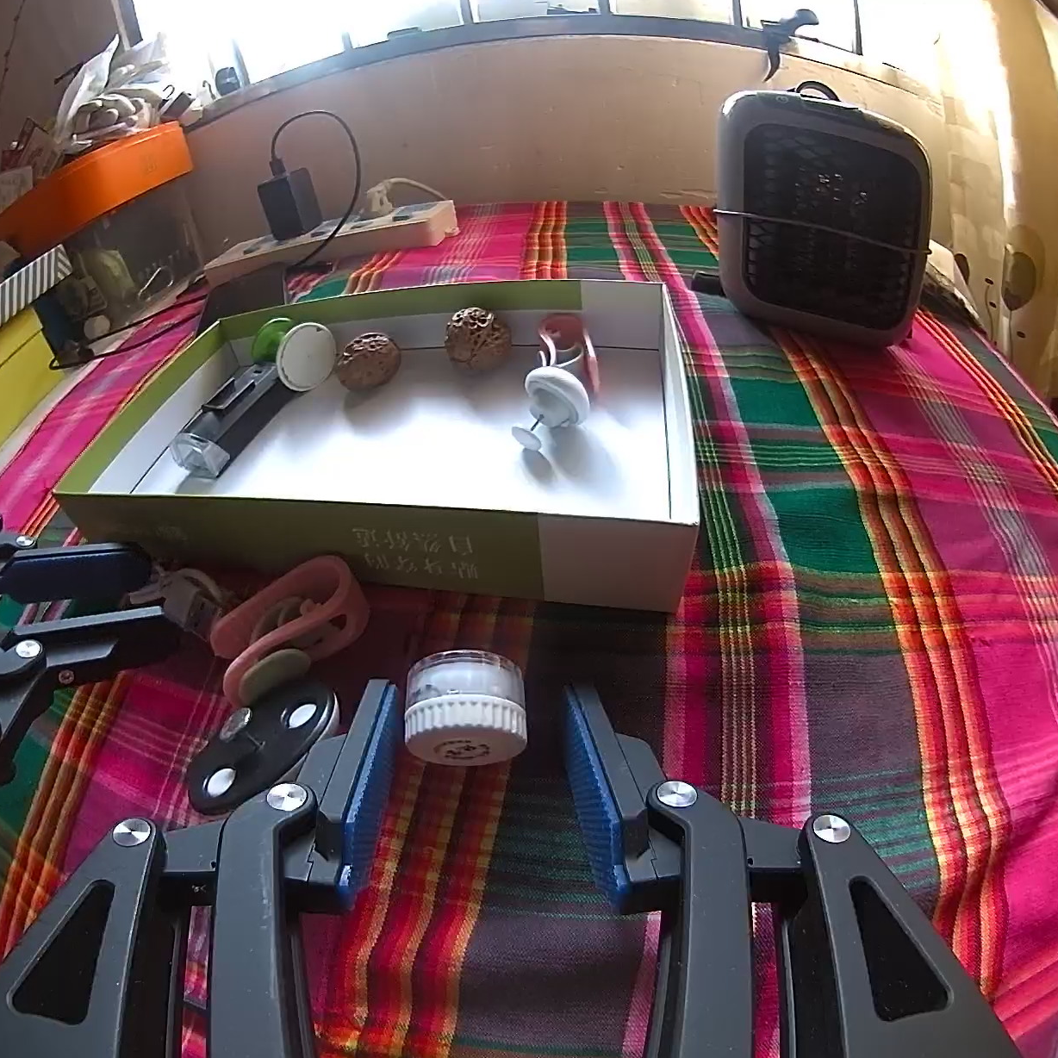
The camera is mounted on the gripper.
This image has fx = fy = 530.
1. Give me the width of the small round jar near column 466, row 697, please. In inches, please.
Approximately 1 inch.
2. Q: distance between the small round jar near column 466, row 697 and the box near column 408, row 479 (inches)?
Close to 4 inches.
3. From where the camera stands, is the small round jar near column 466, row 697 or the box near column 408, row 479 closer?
The closer one is the small round jar.
